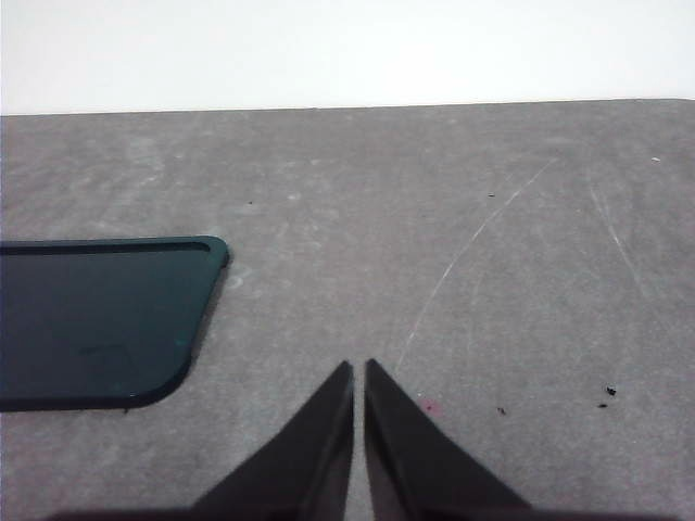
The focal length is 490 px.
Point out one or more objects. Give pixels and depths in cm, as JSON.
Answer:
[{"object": "dark tray", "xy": [98, 321], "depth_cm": 31.2}]

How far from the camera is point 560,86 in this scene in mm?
676

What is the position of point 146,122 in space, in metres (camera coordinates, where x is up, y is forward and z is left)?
(0.180, 0.646, 0.276)

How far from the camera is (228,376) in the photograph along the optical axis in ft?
0.902

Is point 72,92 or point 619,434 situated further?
point 72,92

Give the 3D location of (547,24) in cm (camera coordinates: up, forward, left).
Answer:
(30.2, 63.2, -24.6)

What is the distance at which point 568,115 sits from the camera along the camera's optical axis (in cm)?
64.1

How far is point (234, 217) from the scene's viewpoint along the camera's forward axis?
1.404ft

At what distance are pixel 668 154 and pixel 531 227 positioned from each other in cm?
24.3

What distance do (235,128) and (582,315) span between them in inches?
18.59

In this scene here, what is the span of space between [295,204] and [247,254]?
0.088 metres

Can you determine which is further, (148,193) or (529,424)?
(148,193)

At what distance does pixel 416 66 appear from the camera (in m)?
0.657

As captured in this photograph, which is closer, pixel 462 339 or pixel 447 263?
pixel 462 339

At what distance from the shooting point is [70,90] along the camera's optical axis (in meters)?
0.663

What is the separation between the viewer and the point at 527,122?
62.3cm

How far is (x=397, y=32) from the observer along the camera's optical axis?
633 millimetres

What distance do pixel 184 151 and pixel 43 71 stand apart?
267 mm
